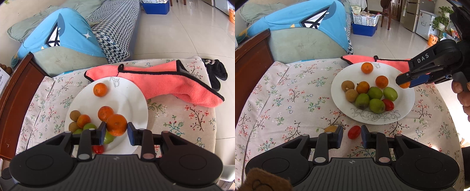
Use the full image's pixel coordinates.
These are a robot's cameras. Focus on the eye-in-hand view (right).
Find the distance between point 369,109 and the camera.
roughly 9 inches
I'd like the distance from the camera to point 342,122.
roughly 8 inches
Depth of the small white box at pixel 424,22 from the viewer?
roughly 65 inches
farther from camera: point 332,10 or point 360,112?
point 332,10
